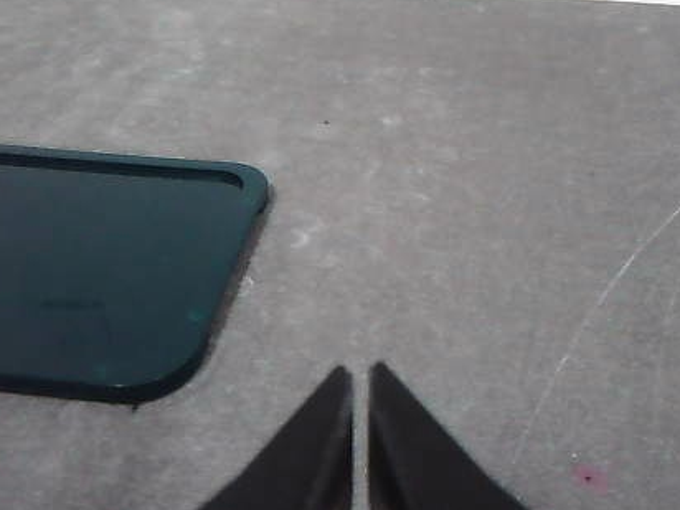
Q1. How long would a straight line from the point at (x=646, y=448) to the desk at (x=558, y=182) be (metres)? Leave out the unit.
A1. 0.177

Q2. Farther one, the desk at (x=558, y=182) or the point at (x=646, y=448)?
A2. desk at (x=558, y=182)

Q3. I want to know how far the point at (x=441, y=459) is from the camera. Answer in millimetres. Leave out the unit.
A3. 90

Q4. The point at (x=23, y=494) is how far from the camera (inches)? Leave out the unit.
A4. 9.6

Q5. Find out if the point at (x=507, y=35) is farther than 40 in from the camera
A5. no

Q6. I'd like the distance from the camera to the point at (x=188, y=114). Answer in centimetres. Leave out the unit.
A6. 45.8

